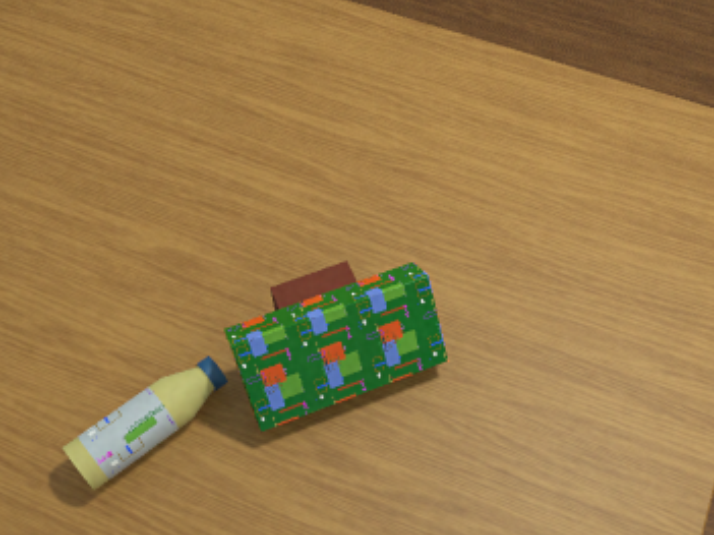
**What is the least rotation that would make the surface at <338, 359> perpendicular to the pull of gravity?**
Around 54°

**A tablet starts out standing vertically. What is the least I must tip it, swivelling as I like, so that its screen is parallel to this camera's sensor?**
Around 57°

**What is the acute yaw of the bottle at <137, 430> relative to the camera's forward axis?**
Around 52°

